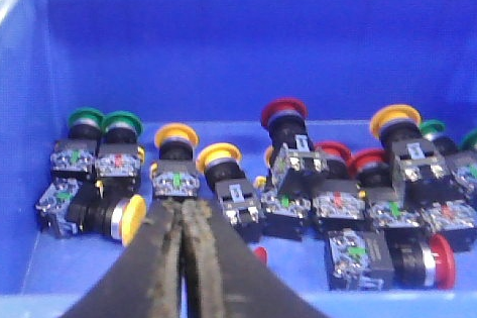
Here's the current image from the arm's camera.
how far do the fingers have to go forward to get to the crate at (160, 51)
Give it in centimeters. About 33.4 cm along the axis.
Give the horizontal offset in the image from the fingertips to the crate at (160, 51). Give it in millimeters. Probably 12 mm left.
